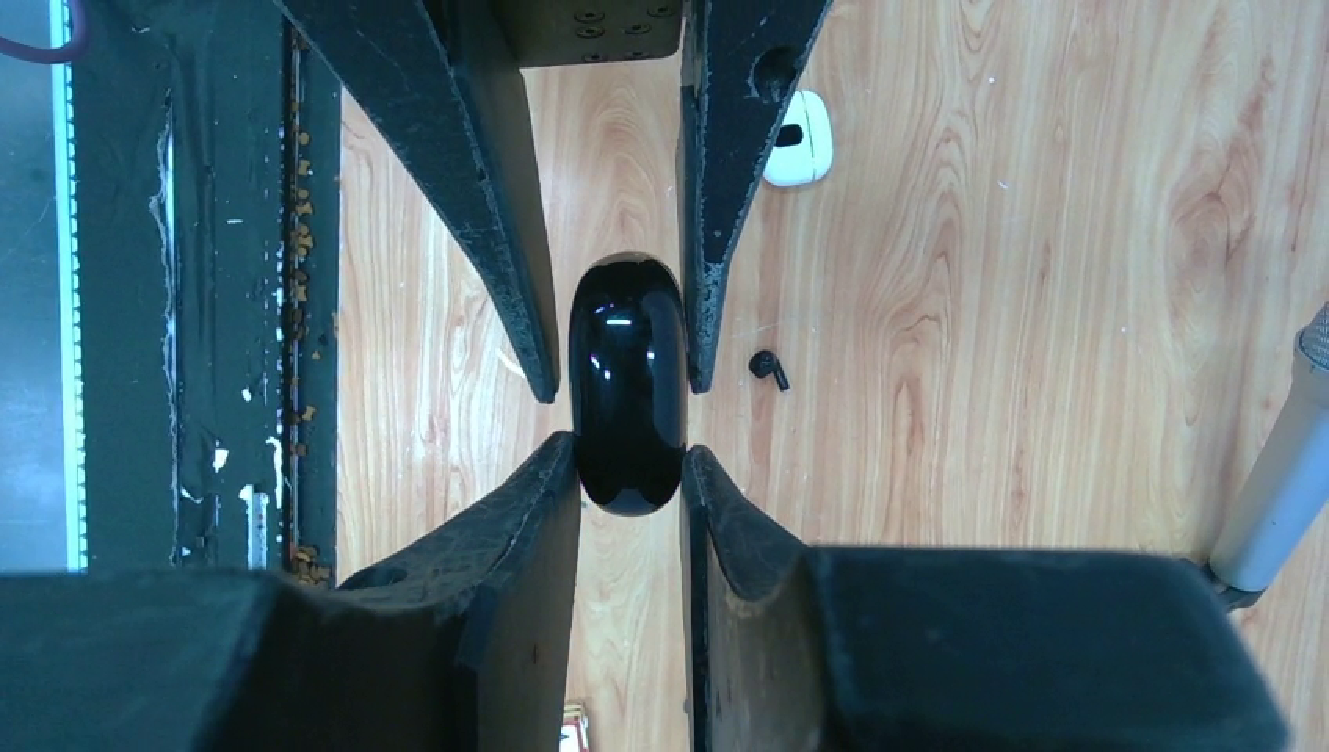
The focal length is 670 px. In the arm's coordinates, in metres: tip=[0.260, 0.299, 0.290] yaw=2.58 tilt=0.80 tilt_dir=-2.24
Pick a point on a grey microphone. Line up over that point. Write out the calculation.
Grey microphone: at (1285, 492)
Where the gripper would land: (630, 453)
Offset right in the image ≈ 0.369 m
Offset up in the image ≈ -0.069 m
Image right, in the arm's axes = (cos(yaw), sin(yaw)) = (cos(2.58), sin(2.58)) = (-0.846, 0.533)
Image up, in the arm's axes = (-sin(yaw), cos(yaw)) = (-0.533, -0.846)
Move = offset right × image right + offset up × image up = 0.369 × (-0.846, 0.533) + (-0.069) × (-0.533, -0.846) = (-0.275, 0.255) m
Target = tip + move = (0.260, 0.299) + (-0.275, 0.255) = (-0.015, 0.554) m
Distance to move = √((-0.275)² + 0.255²) = 0.375 m
Lined up before the move (within 0.02 m)? 0.375 ≥ 0.02, so no
